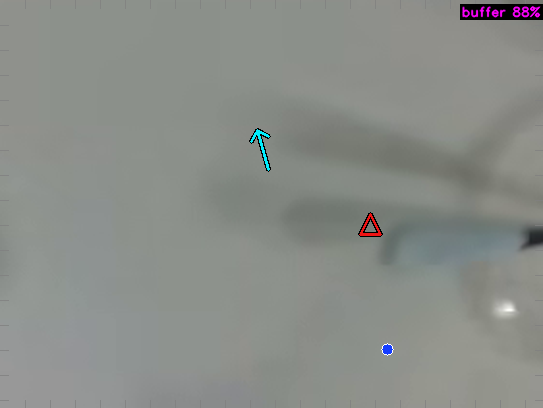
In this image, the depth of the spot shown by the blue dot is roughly 38 cm.
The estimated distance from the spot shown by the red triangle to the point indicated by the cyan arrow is 5 cm.
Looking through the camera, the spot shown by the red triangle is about 37 cm away.
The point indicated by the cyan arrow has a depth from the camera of 35 cm.
